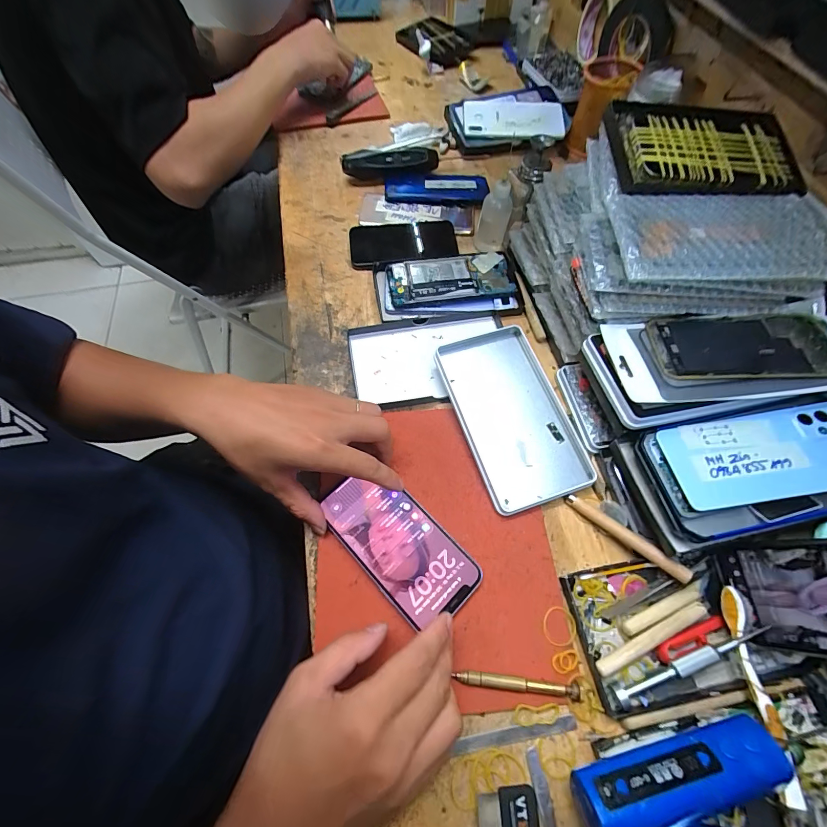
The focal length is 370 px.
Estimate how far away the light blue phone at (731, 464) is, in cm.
30.1
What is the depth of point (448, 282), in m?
0.455
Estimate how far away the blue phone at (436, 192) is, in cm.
55.5
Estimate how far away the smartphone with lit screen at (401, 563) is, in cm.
32.1
